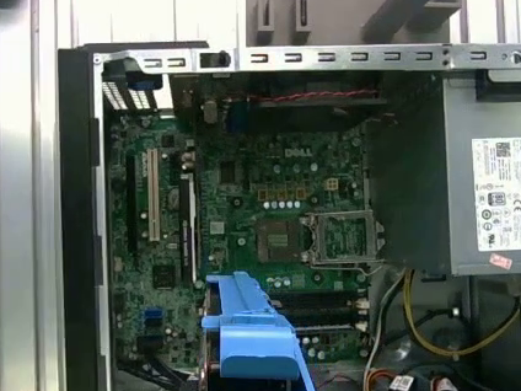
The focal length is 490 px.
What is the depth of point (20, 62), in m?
0.484
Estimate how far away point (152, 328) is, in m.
0.457
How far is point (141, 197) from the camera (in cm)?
46.1
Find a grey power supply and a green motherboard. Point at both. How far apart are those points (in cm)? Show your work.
Grey power supply: at (499, 187), depth ≈ 33.4 cm
Green motherboard: at (253, 198), depth ≈ 46.9 cm
Offset across the image ≈ 15.9 cm
Depth offset = 46.9 − 33.4 = 13.5 cm
Straight-line distance = √(offset across the image² + depth offset²) = √(15.9² + 13.5²) = 20.9 cm
